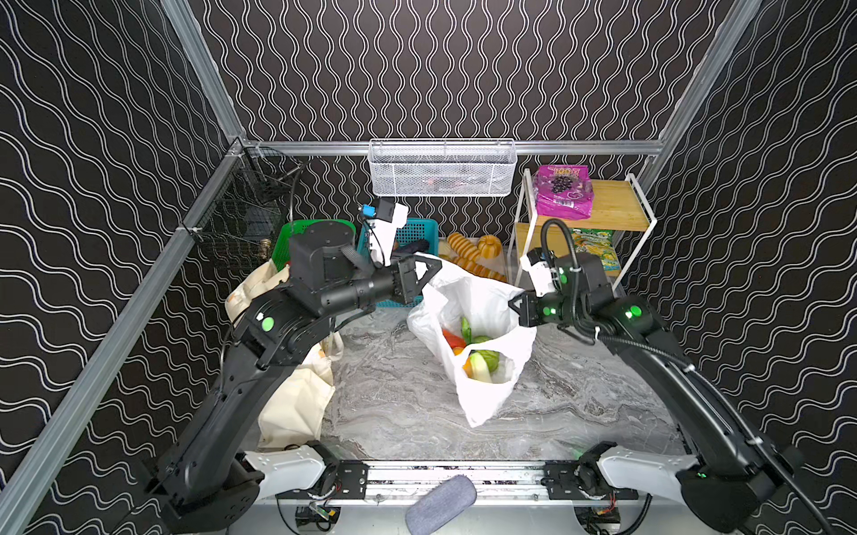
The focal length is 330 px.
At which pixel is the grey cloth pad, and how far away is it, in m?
(456, 493), 0.719 m
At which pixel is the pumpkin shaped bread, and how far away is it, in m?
(490, 246), 1.180 m
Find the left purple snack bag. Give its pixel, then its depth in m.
(566, 192), 0.816 m
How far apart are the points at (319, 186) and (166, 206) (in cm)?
45.6
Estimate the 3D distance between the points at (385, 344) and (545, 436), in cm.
48.7
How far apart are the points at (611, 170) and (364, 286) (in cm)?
93.9
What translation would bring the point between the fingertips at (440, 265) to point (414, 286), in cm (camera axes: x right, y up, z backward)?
-4.0, -3.3, 4.0
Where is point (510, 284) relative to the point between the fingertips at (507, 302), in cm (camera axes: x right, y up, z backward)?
-0.9, 3.9, 6.6
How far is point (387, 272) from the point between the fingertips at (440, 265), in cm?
10.8
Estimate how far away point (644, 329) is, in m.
0.463
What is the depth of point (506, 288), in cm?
66.0
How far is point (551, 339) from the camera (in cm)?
99.9
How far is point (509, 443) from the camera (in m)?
0.816
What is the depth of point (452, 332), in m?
0.894
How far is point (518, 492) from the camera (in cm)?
75.3
